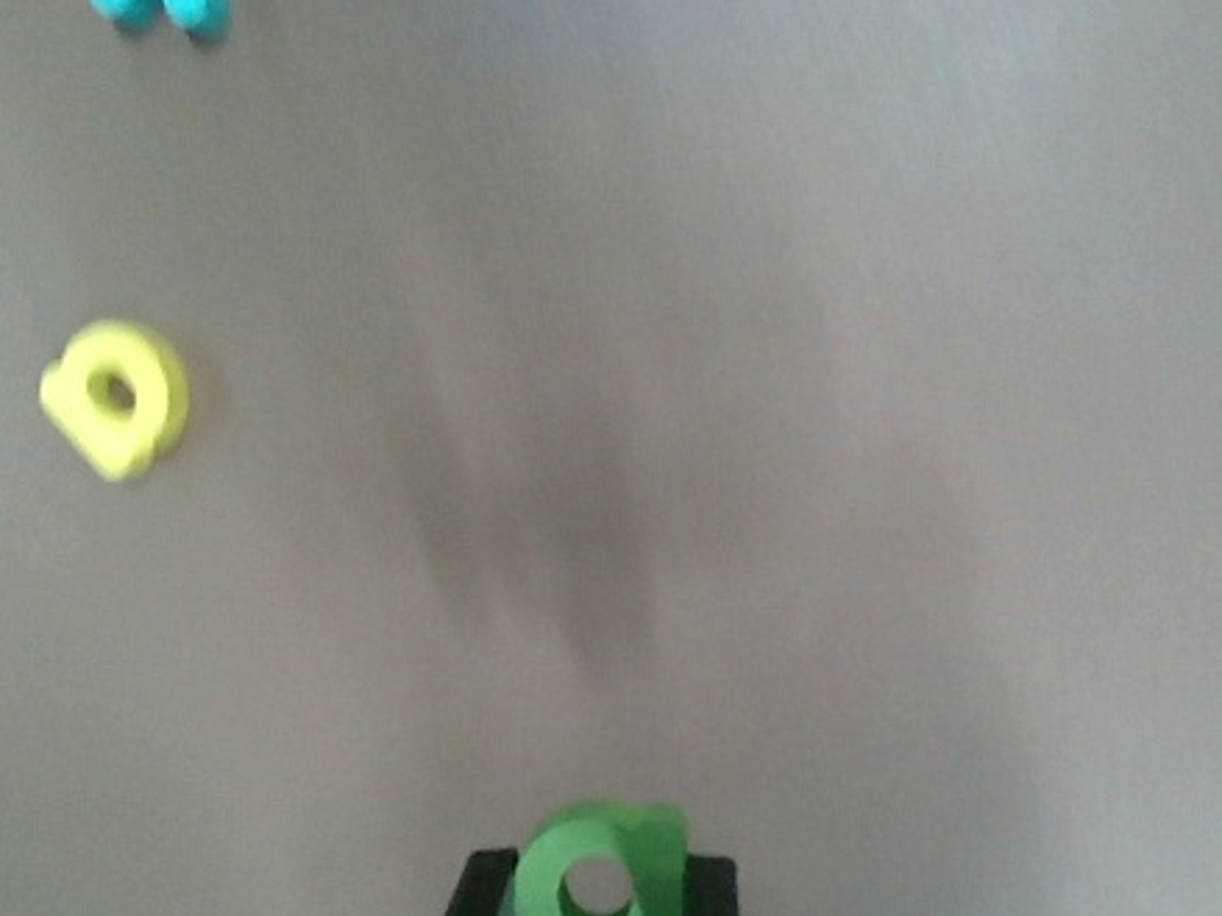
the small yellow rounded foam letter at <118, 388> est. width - 3 centimeters
